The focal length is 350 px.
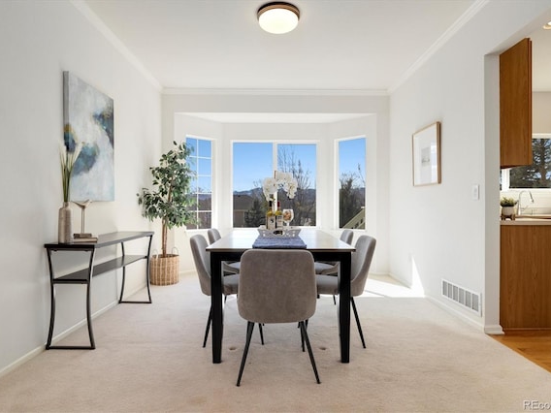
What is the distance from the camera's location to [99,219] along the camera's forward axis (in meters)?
3.30

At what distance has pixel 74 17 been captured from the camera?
2.90m

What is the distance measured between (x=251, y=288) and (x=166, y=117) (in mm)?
3919

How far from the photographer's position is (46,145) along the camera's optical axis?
253cm

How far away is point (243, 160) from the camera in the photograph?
19.8 ft

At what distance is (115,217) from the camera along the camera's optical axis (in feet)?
12.0

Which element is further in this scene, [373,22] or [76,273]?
[373,22]

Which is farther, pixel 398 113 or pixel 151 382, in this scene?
pixel 398 113

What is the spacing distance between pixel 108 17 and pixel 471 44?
10.8ft

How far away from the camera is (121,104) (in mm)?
3812

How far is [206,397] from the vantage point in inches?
74.9

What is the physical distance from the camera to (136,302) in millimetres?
3697

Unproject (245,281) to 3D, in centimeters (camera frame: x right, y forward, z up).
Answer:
(-17, 198, -43)

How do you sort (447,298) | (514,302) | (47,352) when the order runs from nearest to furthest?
(47,352) < (514,302) < (447,298)

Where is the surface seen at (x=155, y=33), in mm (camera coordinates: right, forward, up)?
(-1194, 3451, 1726)

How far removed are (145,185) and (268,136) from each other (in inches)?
91.4

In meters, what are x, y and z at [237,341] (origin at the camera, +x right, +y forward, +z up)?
(-0.30, 2.67, -1.04)

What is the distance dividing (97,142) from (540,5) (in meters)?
3.60

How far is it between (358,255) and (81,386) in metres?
2.06

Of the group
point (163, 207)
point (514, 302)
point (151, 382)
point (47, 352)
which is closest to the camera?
point (151, 382)

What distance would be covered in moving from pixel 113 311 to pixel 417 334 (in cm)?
283

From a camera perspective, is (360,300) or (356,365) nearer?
(356,365)

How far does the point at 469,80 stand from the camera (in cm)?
309
